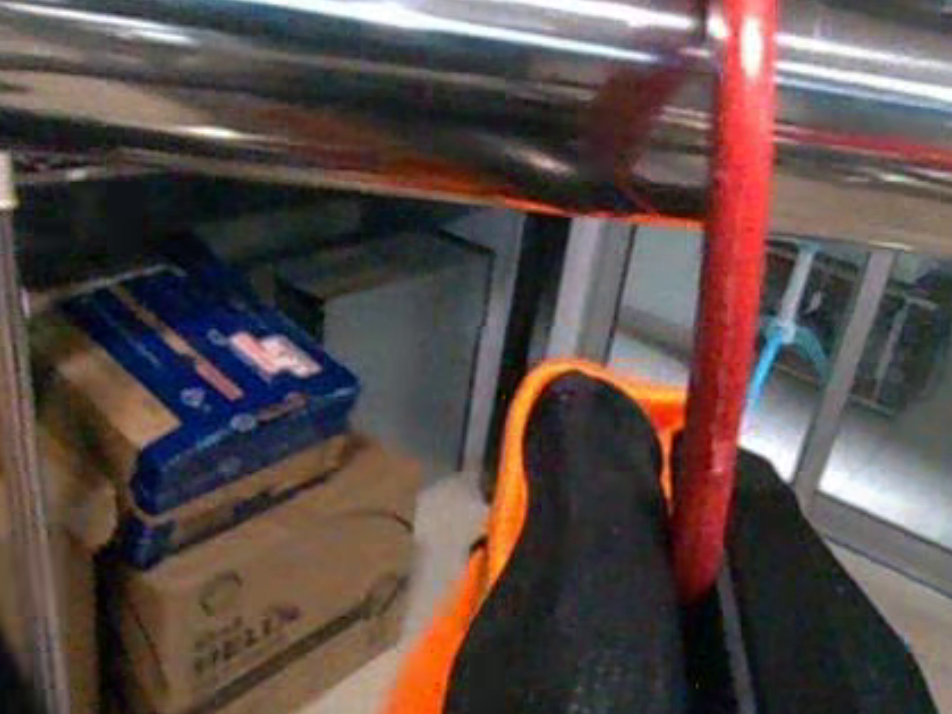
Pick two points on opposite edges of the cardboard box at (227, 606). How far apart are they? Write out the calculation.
Actual span ≈ 34.2 cm
Edge pixels: (111, 665), (414, 511)
Span in the image = √((414 - 111)² + (665 - 511)²) = 340 px
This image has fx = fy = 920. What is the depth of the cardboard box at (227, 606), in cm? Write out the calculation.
Distance = focal length · actual span / span in the image = 920 · 34.2 / 340 = 92.5 cm
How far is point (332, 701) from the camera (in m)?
1.086
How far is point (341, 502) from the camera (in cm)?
98.8
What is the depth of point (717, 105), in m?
0.063
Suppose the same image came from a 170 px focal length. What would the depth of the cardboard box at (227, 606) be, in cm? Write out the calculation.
Distance = focal length · actual span / span in the image = 170 · 34.2 / 340 = 17.1 cm
